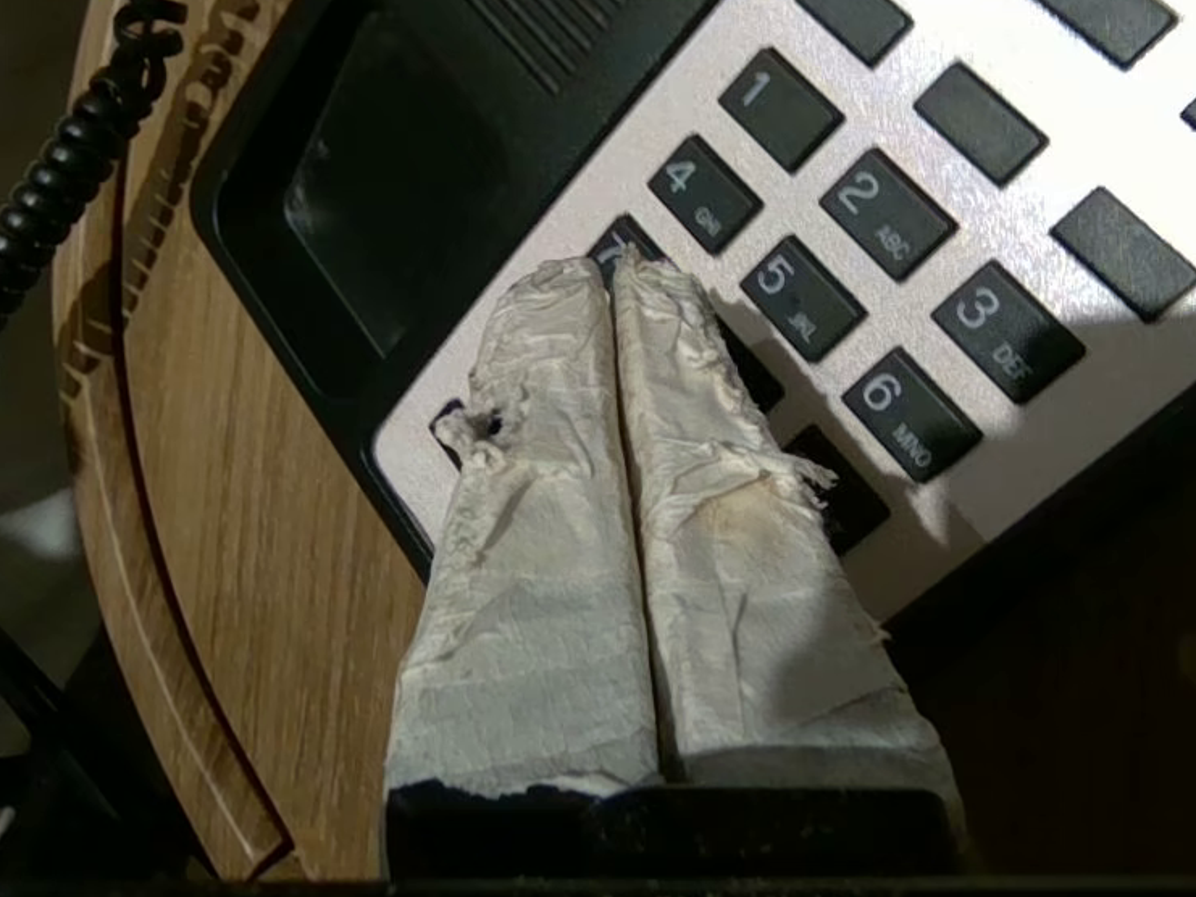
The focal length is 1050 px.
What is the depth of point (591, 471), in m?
0.094
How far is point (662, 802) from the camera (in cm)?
6.7
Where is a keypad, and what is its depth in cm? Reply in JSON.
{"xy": [802, 299], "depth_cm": 13.9}
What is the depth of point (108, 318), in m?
0.281
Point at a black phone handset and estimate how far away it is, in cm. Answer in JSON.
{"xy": [13, 247], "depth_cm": 27.2}
